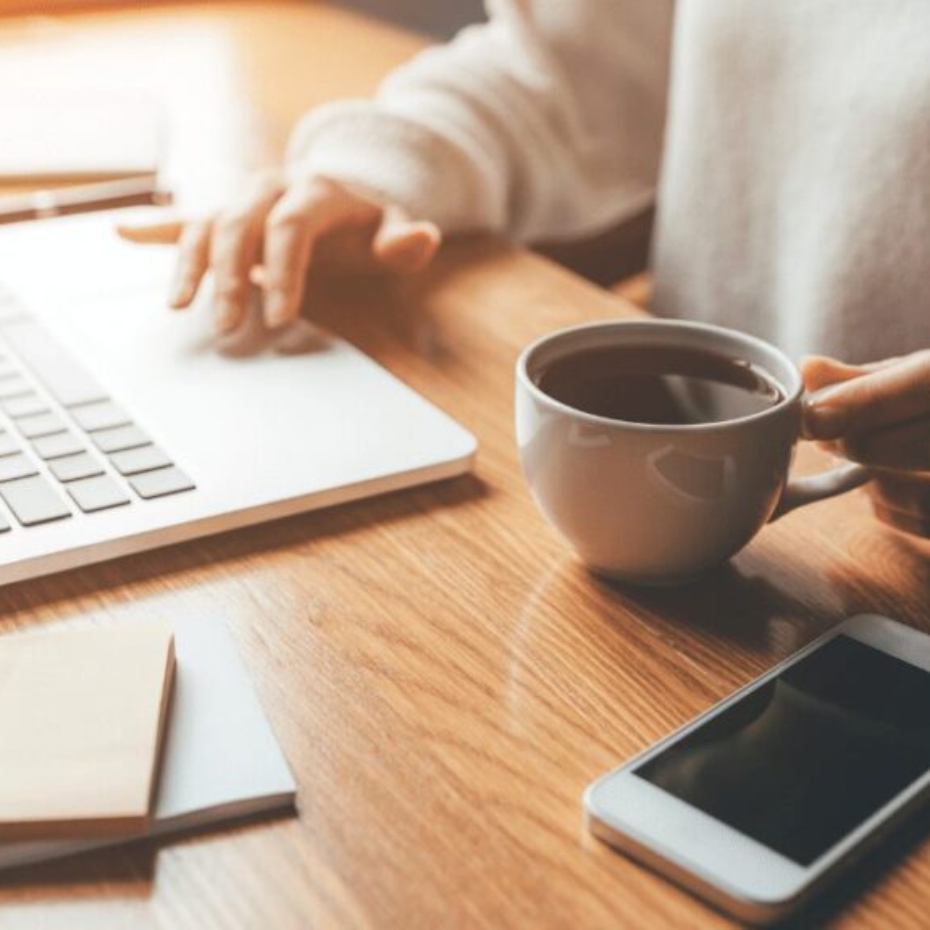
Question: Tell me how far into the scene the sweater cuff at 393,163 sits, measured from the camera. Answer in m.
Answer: Approximately 0.781 meters.

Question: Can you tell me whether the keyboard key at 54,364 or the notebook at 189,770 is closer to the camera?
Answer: The notebook.

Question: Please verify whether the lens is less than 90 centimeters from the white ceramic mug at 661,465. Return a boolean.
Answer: True

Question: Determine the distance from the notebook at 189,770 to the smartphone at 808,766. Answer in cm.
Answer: Approximately 15.0 centimeters.

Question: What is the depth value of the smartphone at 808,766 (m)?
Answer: Approximately 0.421 meters.

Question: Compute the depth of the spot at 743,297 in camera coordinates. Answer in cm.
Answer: Approximately 86.9 centimeters.

